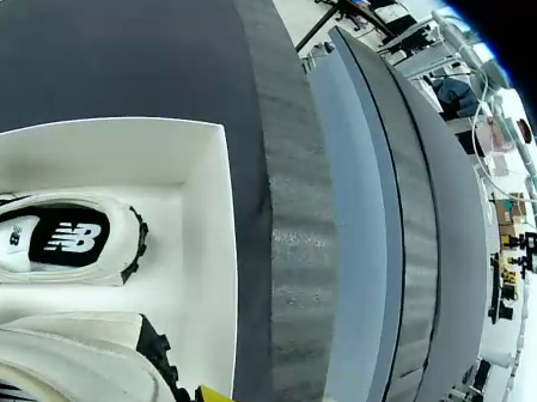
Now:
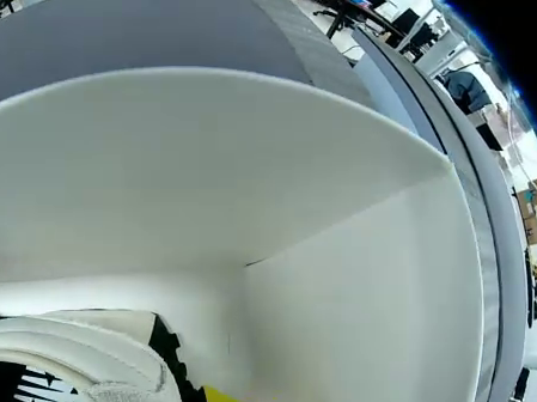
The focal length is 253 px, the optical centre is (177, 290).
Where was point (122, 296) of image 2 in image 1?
[113, 196]
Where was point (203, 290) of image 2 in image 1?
[157, 195]
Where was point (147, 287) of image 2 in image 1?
[127, 192]
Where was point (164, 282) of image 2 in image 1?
[136, 190]
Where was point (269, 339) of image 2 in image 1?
[189, 217]
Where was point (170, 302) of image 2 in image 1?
[138, 200]
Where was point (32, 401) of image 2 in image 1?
[60, 243]
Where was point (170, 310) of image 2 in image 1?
[138, 204]
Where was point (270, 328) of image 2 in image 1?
[190, 212]
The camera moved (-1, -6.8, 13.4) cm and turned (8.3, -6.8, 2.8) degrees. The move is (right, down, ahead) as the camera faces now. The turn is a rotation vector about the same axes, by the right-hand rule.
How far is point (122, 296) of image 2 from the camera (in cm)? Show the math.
Match in image 1: (113, 196)
Lens distortion: too large to triangulate
Depth by eye ≈ 15.8 cm
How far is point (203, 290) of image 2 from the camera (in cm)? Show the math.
Match in image 1: (157, 195)
Lens distortion: too large to triangulate
Depth by eye ≈ 15.9 cm
